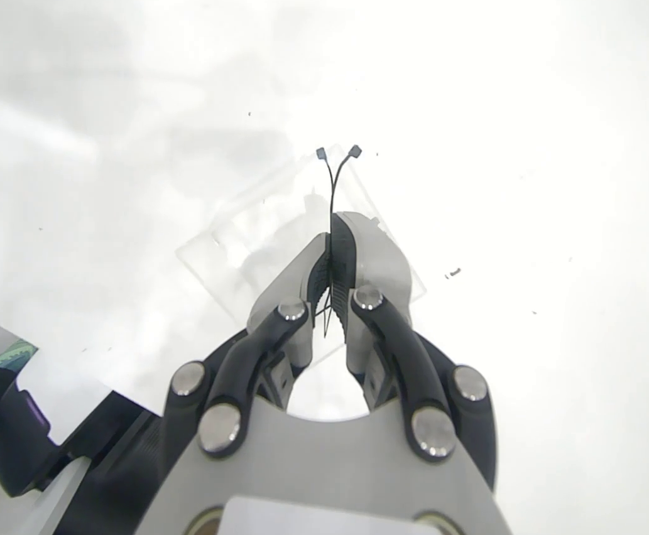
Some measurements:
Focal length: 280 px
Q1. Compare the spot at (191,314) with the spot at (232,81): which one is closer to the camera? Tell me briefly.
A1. That's the spot at (232,81).

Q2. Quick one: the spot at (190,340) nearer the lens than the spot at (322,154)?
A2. no

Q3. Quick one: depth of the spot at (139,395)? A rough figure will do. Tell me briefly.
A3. Somewhere near 199 millimeters.

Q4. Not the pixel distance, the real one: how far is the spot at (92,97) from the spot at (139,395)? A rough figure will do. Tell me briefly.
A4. Approximately 182 millimeters.

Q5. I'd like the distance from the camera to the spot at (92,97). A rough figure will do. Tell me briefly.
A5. 137 millimeters.

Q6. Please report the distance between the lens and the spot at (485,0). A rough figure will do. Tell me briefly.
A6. I'd say 139 millimeters.

